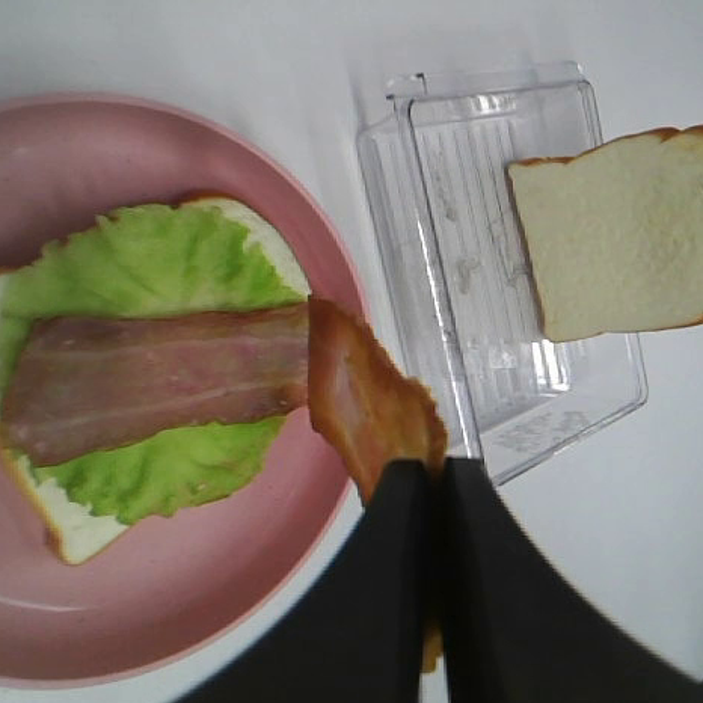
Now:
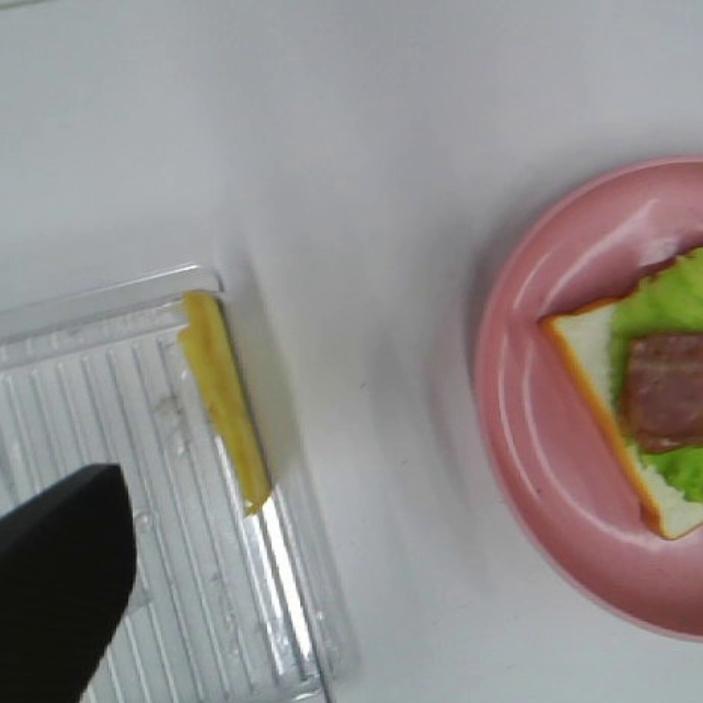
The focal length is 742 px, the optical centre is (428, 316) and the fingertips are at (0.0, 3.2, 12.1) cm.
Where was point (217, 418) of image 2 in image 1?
out of view
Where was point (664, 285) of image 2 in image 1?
[78, 251]
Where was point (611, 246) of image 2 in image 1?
[13, 197]
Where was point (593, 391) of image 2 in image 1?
out of view
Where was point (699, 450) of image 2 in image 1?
[113, 452]
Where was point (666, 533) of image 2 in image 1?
[68, 558]
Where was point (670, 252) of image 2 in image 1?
[97, 210]
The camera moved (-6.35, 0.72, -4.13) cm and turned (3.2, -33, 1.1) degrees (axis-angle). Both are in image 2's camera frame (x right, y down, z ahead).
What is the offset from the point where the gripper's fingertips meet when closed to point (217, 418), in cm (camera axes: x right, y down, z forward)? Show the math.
Same point in image 1: out of view, so can't triangulate
Depth: about 25.9 cm
Right of the camera = (x - centre x) * depth / focal length = (217 - 428) * 25.9 / 742 = -7.4 cm
Down from the camera = (y - centre y) * depth / focal length = (418 - 316) * 25.9 / 742 = 3.6 cm
Offset = (right, down, depth) - fingertips = (-7.4, 3.6, 25.9) - (0.0, 3.2, 12.1) = (-7.4, 0.4, 13.8) cm
Is that point where the fingertips would close? no
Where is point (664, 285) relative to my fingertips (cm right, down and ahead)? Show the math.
Same point in image 1: (78, 251)
Lens distortion: small
Corrected for the turn = (78, 251) rotated by (-3.2, 33, -1.1) degrees = (529, 300)
Disparity in x = 529 - 664 = -135 px
Pixels from centre = 529 - 428 = 101 px
Depth = (focal length * move right - pixels from centre * move ahead) / disparity = (742 * (-6.35) - 101 * (-4.13)) / (-135) = (-4711.7 - (-417.13)) / (-135) = -4294.57 / (-135) = 31.8 cm
Right of the camera = (x - centre x) * depth / focal length = (664 - 428) * 31.8 / 742 = 10.1 cm
Down from the camera = (y - centre y) * depth / focal length = (285 - 316) * 31.8 / 742 = -1.3 cm
Offset = (right, down, depth) - fingertips = (10.1, -1.3, 31.8) - (0.0, 3.2, 12.1) = (10.1, -4.5, 19.7) cm
Is that point where the fingertips would close? no
